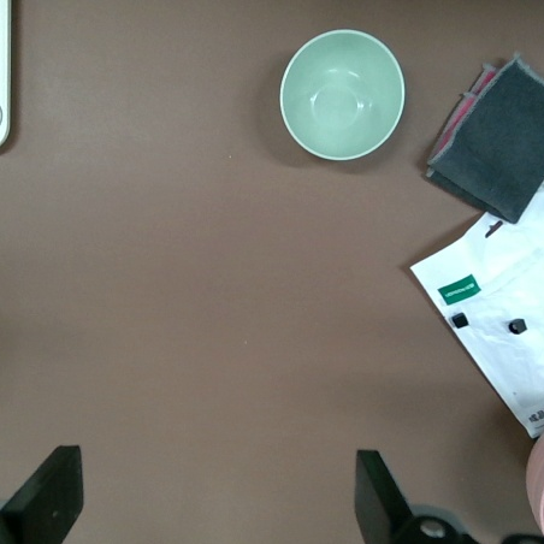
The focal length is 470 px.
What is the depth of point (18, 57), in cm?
50.8
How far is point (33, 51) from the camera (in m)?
0.506
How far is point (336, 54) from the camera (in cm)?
46.6
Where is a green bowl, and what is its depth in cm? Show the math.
Pixel: (342, 90)
Endpoints: (281, 95), (403, 95)
Apparent size = 403 − 281 = 122 px
Actual size ≈ 12.0 cm
Distance = focal length × actual size / apparent size = 470 × 12.0 / 122 = 46.2 cm
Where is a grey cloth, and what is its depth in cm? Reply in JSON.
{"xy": [500, 153], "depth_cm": 49.1}
